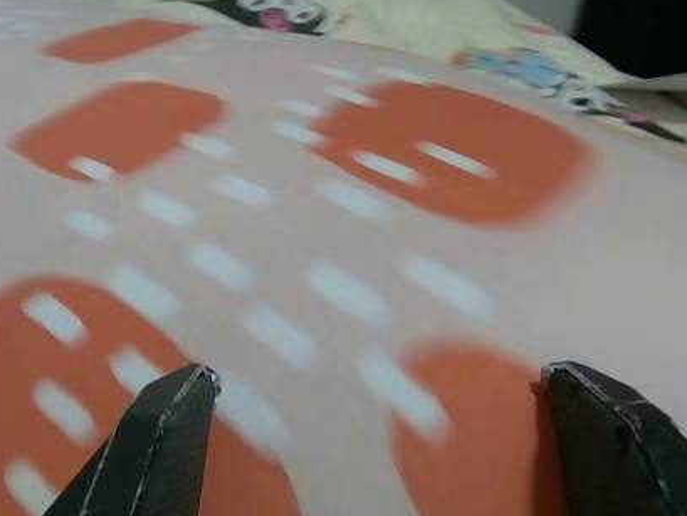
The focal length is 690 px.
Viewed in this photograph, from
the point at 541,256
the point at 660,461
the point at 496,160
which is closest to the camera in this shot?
the point at 660,461

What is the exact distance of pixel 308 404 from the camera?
115 mm

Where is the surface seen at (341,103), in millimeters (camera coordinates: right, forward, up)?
(-1, 187, 41)

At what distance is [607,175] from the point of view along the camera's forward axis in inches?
6.01

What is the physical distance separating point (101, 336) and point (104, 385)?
0.50 inches

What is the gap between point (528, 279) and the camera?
0.128m

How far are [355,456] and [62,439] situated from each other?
50 mm

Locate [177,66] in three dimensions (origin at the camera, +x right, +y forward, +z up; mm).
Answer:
(-51, 215, 59)

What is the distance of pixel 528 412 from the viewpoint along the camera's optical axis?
0.353 ft

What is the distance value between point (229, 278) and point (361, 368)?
0.036 metres

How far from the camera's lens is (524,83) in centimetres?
77.8

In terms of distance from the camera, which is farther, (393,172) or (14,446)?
(393,172)

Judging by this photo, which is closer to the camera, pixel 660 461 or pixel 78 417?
pixel 660 461

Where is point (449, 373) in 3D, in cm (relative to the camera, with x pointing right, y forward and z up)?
(1.8, 11.5, -2.0)

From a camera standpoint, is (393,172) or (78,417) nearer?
(78,417)

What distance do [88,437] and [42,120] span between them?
0.388 ft

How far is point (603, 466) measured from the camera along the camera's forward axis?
87 millimetres

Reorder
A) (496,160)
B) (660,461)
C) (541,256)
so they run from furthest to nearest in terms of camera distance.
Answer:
1. (496,160)
2. (541,256)
3. (660,461)

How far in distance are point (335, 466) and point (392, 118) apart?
0.101 meters

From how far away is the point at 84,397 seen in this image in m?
0.118

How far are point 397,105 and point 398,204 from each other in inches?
1.78

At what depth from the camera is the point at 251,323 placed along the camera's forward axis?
129 millimetres

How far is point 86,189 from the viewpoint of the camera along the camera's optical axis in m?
0.166
